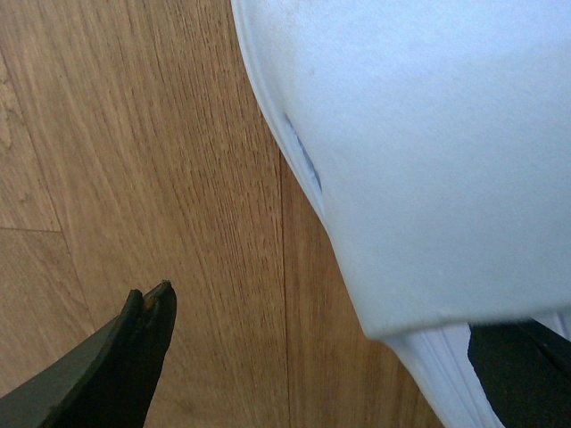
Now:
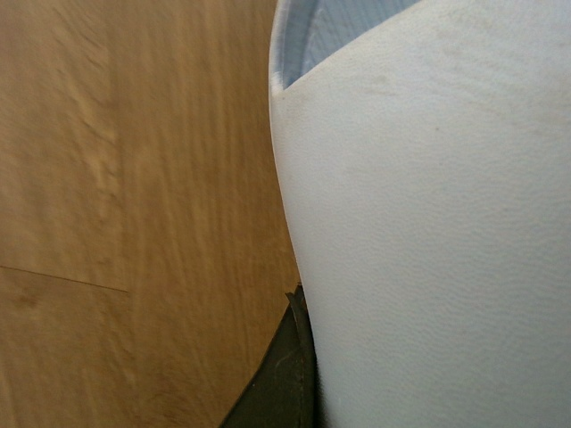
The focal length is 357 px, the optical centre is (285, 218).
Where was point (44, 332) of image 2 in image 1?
out of view
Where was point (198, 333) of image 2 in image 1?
[148, 270]
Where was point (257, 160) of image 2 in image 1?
[168, 25]
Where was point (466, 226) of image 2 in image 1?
out of view
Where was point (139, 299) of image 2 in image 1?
[75, 238]
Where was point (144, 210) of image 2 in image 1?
[51, 124]
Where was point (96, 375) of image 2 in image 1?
[55, 333]
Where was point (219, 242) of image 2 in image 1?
[146, 151]
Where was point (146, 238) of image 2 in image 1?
[63, 160]
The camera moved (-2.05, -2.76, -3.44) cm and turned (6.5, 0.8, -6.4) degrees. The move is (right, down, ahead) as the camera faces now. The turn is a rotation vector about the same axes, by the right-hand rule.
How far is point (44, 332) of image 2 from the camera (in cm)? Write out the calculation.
Same point in image 1: out of view, so can't triangulate
Depth ≈ 22.4 cm
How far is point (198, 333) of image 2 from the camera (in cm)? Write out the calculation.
Same point in image 1: (148, 270)
Lens distortion: small
Corrected for the turn = (148, 270) rotated by (-6.5, -0.8, 6.4) degrees = (132, 296)
Parallax in x = 132 - 198 = -66 px
Pixels from centre = 132 - 285 = -153 px
Depth = (focal length · move right - pixels from centre · move ahead) / parallax = (357 · (-2.05) - (-153) · (-3.44)) / (-66) = (-731.85 - 526.32) / (-66) = -1258.17 / (-66) = 19.1 cm
